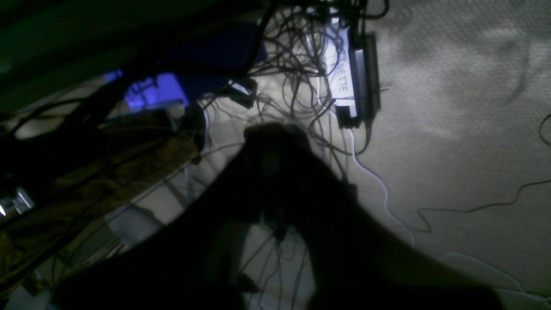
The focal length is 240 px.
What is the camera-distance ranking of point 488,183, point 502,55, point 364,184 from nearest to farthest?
point 502,55 → point 488,183 → point 364,184

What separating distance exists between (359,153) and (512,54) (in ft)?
1.296

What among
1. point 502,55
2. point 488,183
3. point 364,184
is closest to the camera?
point 502,55

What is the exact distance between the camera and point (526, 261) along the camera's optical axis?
66.0cm

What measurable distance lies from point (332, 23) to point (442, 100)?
315 millimetres

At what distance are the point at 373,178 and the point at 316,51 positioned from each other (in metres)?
0.427

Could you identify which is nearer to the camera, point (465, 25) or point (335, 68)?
point (465, 25)

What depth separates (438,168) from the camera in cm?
64.6

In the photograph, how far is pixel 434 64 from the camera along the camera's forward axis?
0.522 metres

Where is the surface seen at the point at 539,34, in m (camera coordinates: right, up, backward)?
(0.478, 0.220, -0.416)

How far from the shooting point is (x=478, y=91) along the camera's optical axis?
1.672 feet

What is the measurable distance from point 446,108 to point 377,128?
163 millimetres

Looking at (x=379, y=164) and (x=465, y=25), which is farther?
(x=379, y=164)

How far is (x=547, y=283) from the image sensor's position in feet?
2.153

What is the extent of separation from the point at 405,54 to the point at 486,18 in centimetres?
14.4

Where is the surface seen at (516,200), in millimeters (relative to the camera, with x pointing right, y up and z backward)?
(613, -114, -591)

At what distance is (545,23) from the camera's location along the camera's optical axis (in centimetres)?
40.5

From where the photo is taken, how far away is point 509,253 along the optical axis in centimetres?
67.4

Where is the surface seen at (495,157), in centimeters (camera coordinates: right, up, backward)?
(53.1, -0.4, -56.4)

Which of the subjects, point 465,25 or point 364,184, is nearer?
point 465,25

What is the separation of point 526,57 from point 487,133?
17.1 centimetres

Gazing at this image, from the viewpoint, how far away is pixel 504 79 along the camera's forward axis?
18.74 inches

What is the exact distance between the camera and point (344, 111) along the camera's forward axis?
649 millimetres
